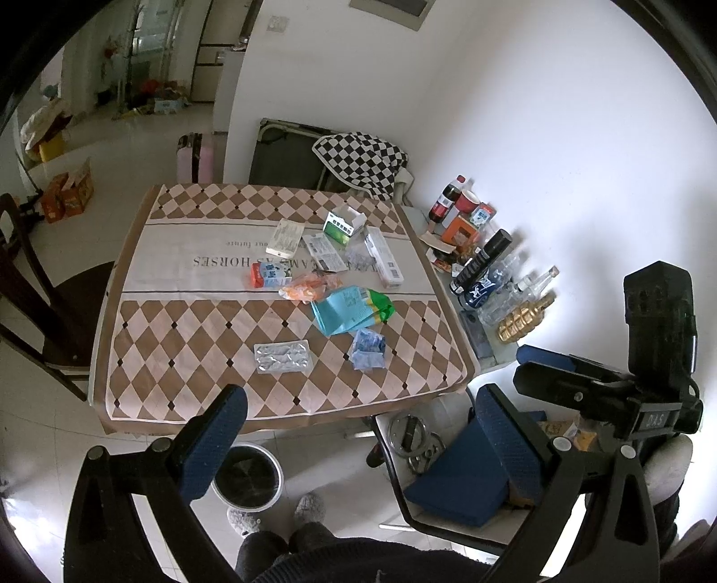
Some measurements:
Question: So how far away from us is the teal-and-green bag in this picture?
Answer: 620 mm.

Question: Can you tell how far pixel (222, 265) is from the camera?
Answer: 555 mm.

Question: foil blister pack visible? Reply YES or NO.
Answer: YES.

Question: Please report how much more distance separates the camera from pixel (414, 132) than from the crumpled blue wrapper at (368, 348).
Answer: 765 mm.

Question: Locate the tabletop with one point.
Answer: (187, 322)

